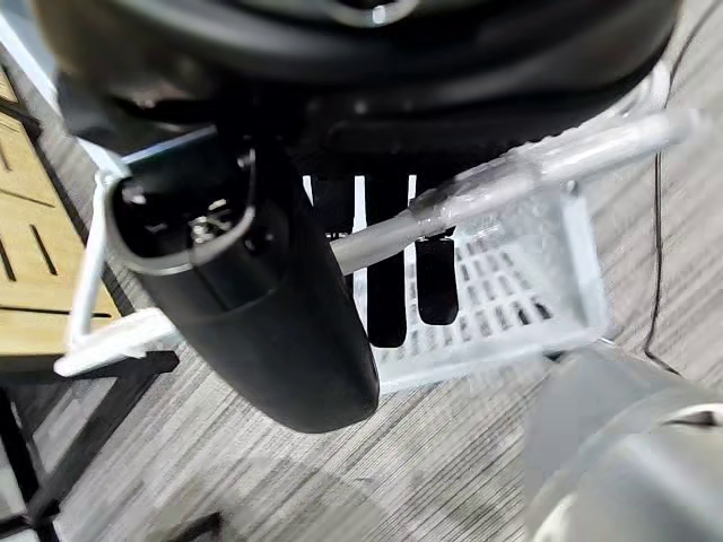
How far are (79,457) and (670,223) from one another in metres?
1.504

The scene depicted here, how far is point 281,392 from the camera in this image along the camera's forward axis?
2.95 inches

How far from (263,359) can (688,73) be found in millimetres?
829

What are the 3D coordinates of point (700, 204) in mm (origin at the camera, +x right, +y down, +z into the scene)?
(534, -118, 528)

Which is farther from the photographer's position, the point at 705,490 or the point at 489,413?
the point at 489,413

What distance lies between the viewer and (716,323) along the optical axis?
50.6 cm

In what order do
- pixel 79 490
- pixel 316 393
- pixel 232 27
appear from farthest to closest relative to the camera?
pixel 79 490
pixel 316 393
pixel 232 27

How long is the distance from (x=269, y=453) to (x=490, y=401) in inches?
19.61

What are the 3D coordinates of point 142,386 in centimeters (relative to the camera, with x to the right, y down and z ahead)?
(-61.0, 29.9, 95.7)

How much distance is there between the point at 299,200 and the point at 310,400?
0.046m

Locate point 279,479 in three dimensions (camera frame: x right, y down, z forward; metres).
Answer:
(-0.177, 0.438, 0.748)

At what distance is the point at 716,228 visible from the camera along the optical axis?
0.515 metres

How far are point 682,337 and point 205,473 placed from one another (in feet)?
3.281

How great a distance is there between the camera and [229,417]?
0.823 m

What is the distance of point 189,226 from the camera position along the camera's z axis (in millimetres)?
59

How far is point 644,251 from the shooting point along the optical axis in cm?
55.6

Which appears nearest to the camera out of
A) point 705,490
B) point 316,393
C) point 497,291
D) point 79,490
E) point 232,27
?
point 232,27

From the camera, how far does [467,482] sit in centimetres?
60.3

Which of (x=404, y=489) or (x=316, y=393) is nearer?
(x=316, y=393)

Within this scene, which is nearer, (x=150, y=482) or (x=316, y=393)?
(x=316, y=393)

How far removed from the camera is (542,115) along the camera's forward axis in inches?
2.40

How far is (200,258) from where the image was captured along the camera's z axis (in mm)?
55

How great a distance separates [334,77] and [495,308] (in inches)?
11.36
